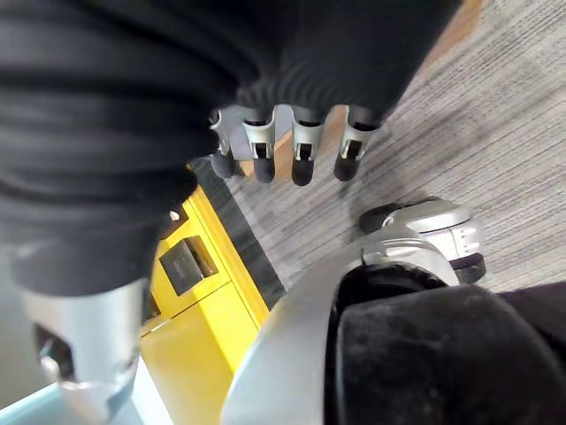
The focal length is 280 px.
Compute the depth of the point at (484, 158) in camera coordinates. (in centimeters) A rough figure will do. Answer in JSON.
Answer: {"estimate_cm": 56}
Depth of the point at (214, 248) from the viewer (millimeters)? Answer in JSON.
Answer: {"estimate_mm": 643}
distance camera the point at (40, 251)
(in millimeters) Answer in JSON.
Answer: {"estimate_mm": 46}
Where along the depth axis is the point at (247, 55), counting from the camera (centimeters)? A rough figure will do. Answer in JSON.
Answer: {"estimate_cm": 5}
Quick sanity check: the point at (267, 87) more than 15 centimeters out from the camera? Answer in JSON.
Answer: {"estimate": false}
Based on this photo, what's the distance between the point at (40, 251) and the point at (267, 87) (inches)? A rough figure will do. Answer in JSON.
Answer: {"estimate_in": 2}
